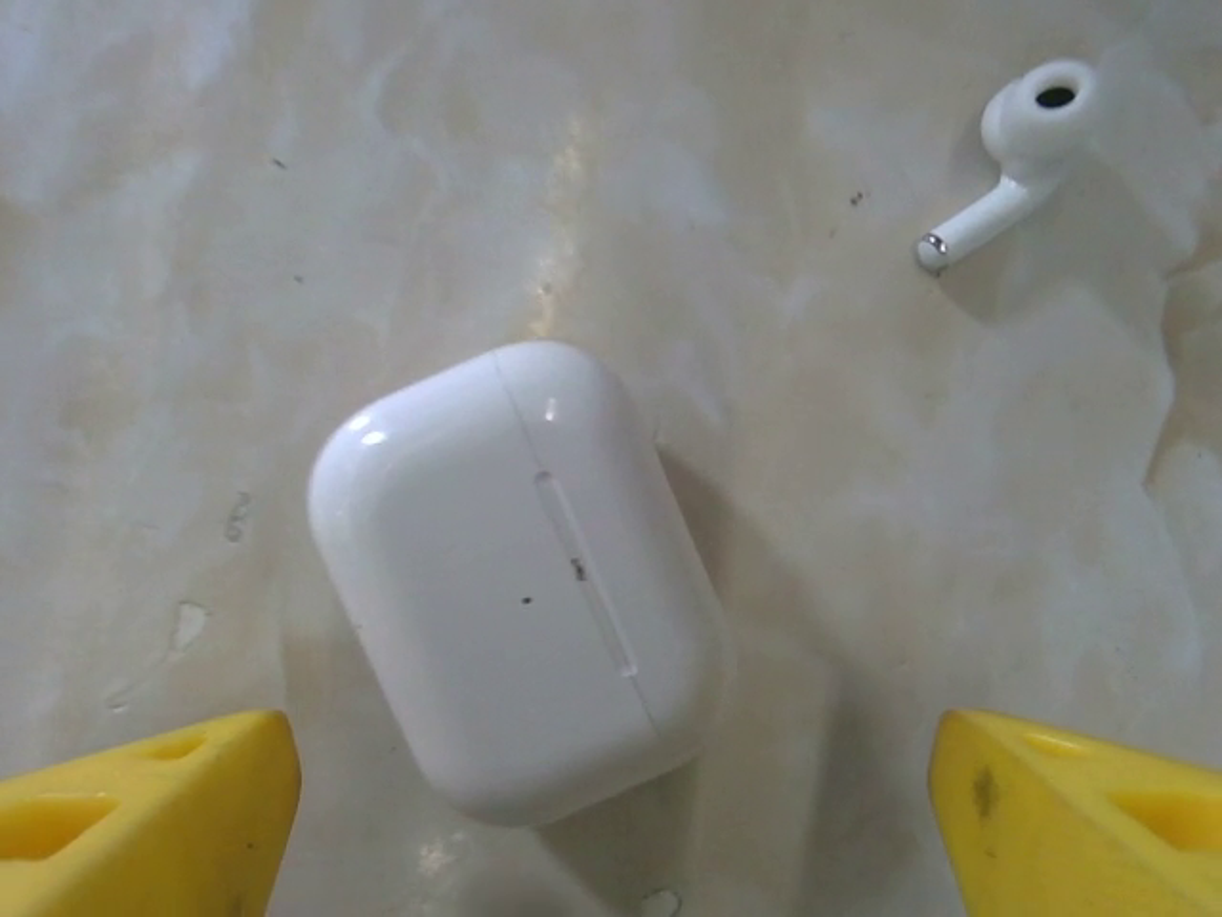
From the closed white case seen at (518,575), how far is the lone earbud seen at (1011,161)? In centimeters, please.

9.8 cm.

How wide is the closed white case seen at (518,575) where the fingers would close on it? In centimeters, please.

4.1 cm.

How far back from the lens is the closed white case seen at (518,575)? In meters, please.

0.087 m.

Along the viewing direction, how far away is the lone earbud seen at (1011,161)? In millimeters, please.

115 mm.

